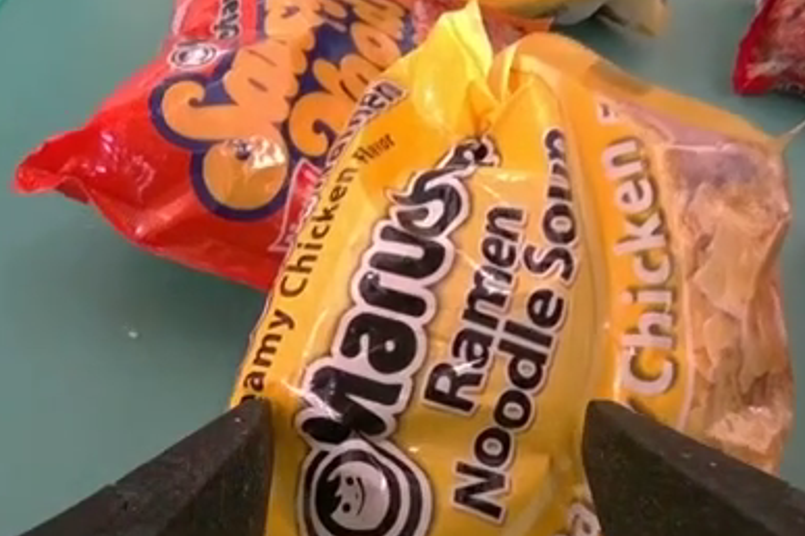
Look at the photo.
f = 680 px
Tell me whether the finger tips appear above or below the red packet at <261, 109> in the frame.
The finger tips appear below the red packet at <261, 109> in the frame.
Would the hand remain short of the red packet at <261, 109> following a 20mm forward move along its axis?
yep
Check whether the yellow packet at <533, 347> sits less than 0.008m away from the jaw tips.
nope
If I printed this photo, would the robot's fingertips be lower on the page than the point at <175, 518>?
Nope.
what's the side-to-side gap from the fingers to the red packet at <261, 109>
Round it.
Maybe 3cm to the left.
